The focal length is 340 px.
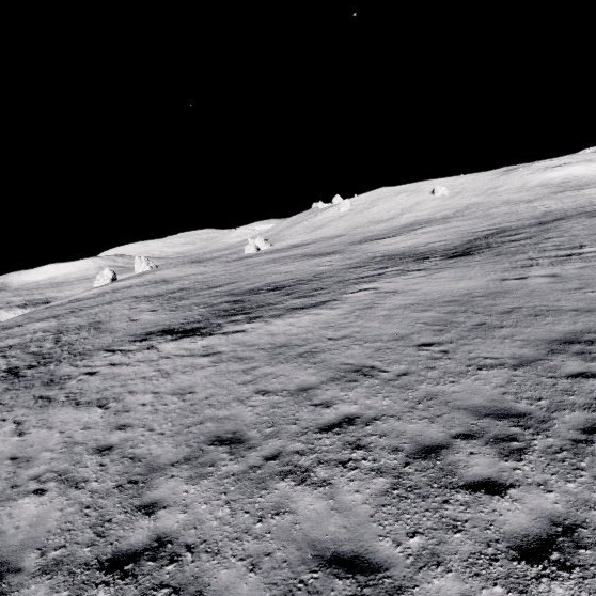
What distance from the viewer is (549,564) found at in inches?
155

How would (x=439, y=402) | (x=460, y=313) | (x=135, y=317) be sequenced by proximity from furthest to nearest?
(x=135, y=317) > (x=460, y=313) > (x=439, y=402)

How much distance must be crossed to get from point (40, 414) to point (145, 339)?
8.14 meters

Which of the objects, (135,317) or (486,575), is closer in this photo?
(486,575)

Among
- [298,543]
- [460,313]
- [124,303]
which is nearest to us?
[298,543]

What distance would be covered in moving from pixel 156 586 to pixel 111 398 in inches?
338

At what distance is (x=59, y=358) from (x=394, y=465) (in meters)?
20.6

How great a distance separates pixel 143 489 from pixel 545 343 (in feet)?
33.7

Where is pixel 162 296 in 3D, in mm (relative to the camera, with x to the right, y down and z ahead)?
(-15120, -221, 39425)

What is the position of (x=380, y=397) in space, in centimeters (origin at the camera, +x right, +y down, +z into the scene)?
(203, 242, 829)

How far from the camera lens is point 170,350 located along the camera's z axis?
16.7 metres

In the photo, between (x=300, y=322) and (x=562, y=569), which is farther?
(x=300, y=322)

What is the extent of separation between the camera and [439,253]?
2732cm

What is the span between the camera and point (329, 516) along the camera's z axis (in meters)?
5.36

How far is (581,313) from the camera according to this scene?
10270mm

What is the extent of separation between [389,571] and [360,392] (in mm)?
4566

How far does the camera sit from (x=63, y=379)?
51.9 feet

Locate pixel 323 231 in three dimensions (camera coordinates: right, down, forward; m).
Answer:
(5.94, -15.34, 77.66)

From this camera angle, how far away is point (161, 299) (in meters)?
36.9

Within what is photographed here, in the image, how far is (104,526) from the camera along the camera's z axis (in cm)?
635

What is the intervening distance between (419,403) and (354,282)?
630 inches

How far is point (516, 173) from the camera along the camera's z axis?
70184mm

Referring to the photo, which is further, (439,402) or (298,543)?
(439,402)
